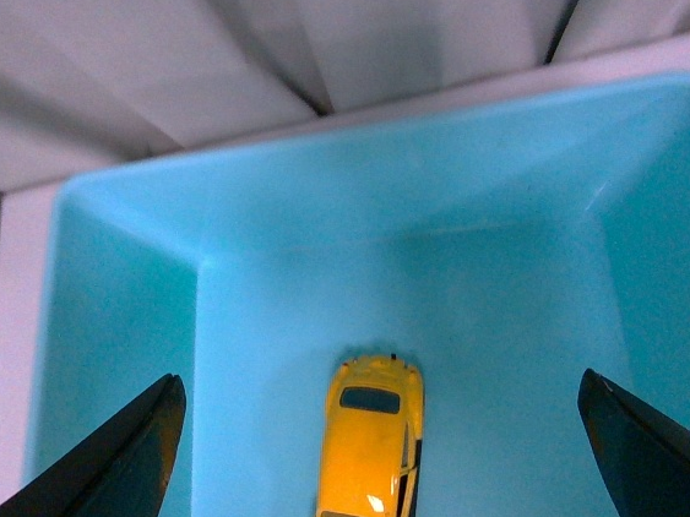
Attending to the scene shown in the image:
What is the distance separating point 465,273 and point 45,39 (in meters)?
0.219

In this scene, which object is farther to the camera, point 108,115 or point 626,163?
point 108,115

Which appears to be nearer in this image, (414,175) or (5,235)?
(414,175)

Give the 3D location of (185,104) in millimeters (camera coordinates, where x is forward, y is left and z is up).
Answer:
(241, 79, 76)

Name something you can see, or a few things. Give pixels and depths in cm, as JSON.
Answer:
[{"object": "toy", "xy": [368, 477], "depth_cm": 19.9}]

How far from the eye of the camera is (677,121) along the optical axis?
0.540ft

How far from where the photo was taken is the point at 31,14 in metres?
0.177

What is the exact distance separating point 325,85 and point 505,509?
22.8 centimetres

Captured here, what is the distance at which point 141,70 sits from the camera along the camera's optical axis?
21.3 centimetres

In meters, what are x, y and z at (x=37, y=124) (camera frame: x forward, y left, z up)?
(0.263, 0.168, 0.073)

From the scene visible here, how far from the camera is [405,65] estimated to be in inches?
9.73

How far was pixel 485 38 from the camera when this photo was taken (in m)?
0.237

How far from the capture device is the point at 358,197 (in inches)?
8.65

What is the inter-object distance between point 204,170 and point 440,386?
152 millimetres

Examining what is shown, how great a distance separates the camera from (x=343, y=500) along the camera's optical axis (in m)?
0.200

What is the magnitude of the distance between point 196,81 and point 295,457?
19.1 cm

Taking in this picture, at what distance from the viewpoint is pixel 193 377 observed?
0.272 metres

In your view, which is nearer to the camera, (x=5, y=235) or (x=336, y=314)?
(x=336, y=314)
